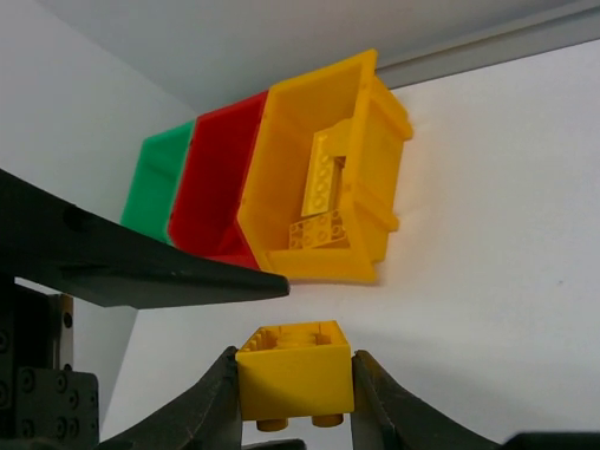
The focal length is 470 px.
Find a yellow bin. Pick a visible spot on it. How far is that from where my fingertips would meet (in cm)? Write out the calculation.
Where the fingertips would meet: at (298, 359), depth ≈ 14.9 cm
Yellow bin: at (318, 219), depth ≈ 42.8 cm
Forward = object depth - fingertip depth = 42.8 - 14.9 = 27.9 cm
Right of the fingertips ≈ 1.4 cm
Down from the fingertips ≈ -8.5 cm
Straight-line distance = √(forward² + right² + down²) = √(27.9² + 1.4² + (-8.5)²) = 29.2 cm
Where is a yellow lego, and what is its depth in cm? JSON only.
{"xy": [294, 366], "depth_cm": 12.7}
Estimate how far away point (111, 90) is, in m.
0.669
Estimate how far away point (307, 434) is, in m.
0.398
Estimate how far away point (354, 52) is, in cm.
51.9
